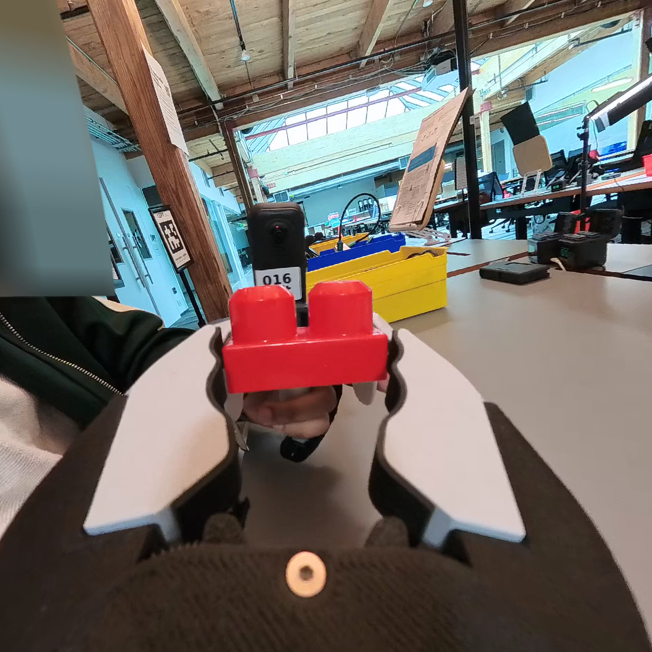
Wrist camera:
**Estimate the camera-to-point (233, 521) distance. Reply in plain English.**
5.7 centimeters, roughly.

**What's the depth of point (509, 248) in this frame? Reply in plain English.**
It's 94.1 centimeters away.

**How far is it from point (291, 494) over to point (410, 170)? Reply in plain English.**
About 143.0 centimeters, straight-line.

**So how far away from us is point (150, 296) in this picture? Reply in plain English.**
469.3 centimeters, roughly.

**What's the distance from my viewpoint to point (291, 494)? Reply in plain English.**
Looks like 25.4 centimeters.

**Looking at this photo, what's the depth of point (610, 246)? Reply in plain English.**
About 72.5 centimeters from the camera.

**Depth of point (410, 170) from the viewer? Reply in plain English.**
141.1 centimeters, roughly.

